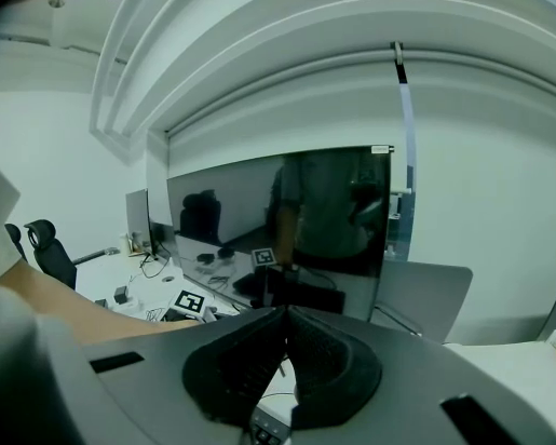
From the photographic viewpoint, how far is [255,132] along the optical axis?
81.3 cm

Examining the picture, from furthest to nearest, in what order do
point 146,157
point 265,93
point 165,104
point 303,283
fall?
1. point 146,157
2. point 165,104
3. point 265,93
4. point 303,283

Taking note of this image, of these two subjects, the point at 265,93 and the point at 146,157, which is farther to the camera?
the point at 146,157

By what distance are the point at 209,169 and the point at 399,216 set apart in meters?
0.644

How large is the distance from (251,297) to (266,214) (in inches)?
8.62

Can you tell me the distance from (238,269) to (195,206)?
0.211 metres

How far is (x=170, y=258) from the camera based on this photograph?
0.890 meters

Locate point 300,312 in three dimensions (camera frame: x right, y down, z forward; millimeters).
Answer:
(14, 58, 95)

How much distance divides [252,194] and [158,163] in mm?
1526

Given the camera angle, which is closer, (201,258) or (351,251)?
(351,251)

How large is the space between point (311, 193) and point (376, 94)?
0.618 meters

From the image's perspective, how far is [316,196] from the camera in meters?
0.249

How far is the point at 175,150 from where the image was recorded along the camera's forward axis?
50.86 inches

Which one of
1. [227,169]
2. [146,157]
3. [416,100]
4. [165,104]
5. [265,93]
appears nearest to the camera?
[227,169]

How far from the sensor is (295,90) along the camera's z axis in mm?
664

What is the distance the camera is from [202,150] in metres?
1.071

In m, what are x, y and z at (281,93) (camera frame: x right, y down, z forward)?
(0.008, -0.650, 0.704)

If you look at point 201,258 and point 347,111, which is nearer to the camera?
point 201,258

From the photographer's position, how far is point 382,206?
7.94 inches

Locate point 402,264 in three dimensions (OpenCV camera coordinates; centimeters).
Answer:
(29.0, 9.7, 31.6)

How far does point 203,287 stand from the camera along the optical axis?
0.504m

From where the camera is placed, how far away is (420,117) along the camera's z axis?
1.369ft

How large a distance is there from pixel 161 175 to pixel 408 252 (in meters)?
1.873
